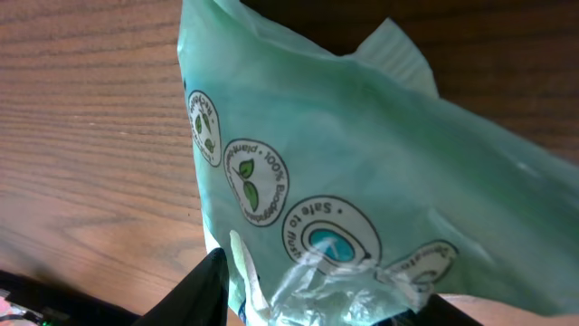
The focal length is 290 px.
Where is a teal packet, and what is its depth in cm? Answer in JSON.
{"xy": [383, 203], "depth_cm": 5.5}
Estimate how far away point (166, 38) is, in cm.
7.6
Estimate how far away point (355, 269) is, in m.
0.060
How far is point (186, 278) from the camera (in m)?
0.074
